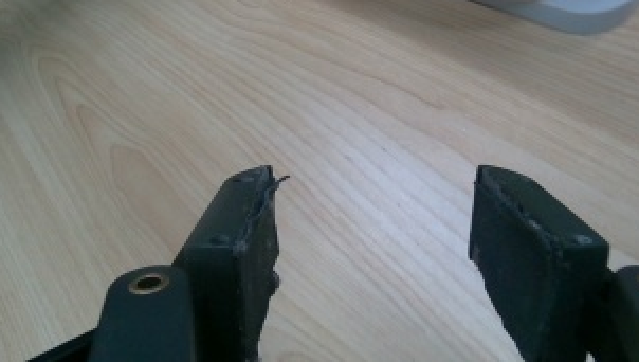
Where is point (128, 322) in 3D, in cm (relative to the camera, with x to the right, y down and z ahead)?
(-2.5, 1.9, 6.2)

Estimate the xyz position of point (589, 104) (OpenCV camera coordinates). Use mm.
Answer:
(117, -33, 194)

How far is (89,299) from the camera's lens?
229mm

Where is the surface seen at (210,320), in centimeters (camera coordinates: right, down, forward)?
(-1.7, 2.2, 7.5)

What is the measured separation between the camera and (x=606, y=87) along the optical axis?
19.5cm

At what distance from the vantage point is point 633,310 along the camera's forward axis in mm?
61

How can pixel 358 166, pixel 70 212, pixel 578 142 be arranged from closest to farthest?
pixel 578 142 → pixel 358 166 → pixel 70 212

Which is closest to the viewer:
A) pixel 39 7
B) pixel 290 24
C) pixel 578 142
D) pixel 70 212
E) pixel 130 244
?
pixel 578 142

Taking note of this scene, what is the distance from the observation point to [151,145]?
273 mm

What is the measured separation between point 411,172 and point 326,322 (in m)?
0.07

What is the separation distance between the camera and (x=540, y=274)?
73mm

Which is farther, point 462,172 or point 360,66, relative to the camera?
point 360,66

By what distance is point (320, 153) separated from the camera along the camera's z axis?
0.749 feet

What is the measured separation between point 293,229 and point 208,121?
95 mm

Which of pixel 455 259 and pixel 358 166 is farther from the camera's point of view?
pixel 358 166

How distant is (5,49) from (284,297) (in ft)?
1.18

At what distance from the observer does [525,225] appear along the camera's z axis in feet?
0.25

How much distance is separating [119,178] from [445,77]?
18.8cm

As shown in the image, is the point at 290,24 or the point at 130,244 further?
the point at 290,24

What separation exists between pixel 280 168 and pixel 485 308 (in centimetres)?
11.7

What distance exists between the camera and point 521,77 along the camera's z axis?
0.21 metres

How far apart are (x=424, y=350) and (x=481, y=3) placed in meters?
0.18

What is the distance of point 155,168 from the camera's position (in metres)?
0.26
